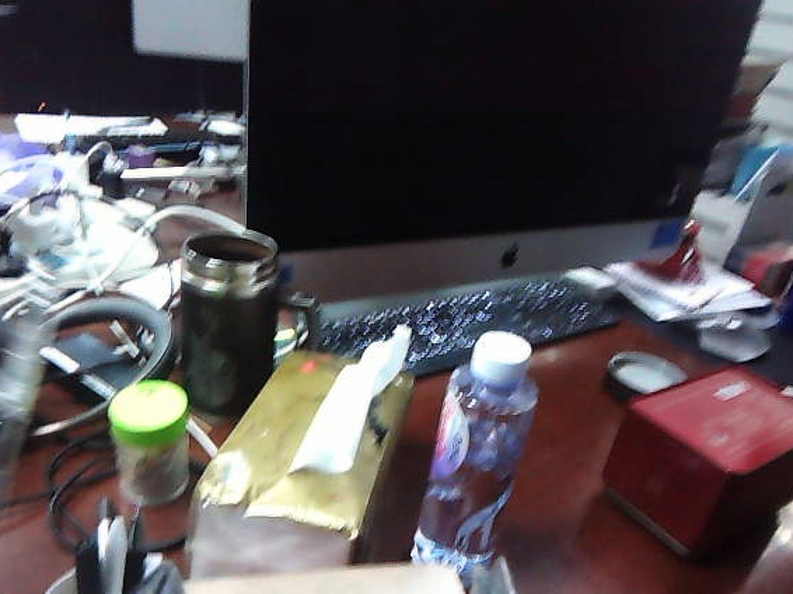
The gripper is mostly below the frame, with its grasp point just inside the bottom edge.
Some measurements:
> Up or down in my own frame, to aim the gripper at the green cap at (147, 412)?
down
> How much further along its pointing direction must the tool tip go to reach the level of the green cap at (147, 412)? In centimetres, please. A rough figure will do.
28
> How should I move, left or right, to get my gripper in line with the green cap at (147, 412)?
left
